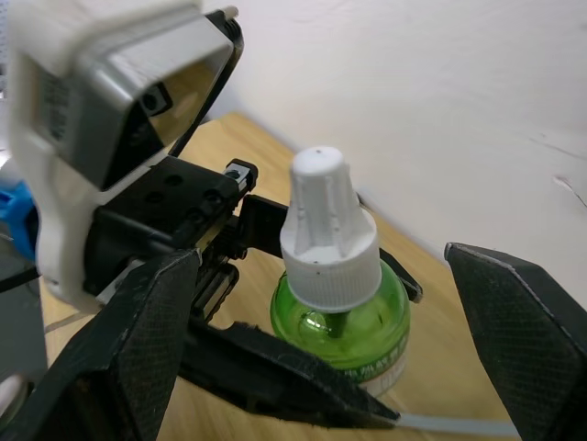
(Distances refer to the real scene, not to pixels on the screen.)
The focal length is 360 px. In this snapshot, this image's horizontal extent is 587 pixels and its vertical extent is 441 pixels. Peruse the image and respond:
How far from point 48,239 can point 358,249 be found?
0.298ft

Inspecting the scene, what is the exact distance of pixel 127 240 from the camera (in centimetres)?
10.8

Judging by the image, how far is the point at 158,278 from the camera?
3.01 inches

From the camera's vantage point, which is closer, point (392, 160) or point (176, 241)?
point (176, 241)

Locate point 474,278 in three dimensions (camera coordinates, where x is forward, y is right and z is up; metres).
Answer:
(0.089, 0.045, -0.015)

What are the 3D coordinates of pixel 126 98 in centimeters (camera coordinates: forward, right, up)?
(7.2, -3.4, 2.5)

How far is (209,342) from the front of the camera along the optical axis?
10.1cm

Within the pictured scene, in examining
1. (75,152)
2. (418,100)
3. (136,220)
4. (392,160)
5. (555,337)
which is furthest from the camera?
(392,160)

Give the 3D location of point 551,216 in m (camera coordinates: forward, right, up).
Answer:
(0.185, 0.136, 0.002)

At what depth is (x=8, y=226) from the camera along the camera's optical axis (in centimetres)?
11.8

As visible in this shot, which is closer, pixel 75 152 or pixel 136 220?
pixel 75 152

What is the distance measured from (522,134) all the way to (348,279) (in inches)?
5.65

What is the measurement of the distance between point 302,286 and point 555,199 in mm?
154

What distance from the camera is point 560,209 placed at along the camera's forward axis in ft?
0.590

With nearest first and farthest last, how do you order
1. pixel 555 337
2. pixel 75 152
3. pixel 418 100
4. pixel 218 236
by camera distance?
pixel 555 337 → pixel 75 152 → pixel 218 236 → pixel 418 100

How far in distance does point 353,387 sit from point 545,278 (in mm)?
53

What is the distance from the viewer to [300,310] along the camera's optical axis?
0.368 feet

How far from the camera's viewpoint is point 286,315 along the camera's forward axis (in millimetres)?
117

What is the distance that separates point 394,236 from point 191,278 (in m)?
0.238

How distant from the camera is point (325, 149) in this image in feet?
0.297

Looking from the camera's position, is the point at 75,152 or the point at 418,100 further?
the point at 418,100

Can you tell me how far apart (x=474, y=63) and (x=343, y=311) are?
0.159 m

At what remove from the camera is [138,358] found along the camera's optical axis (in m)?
0.065
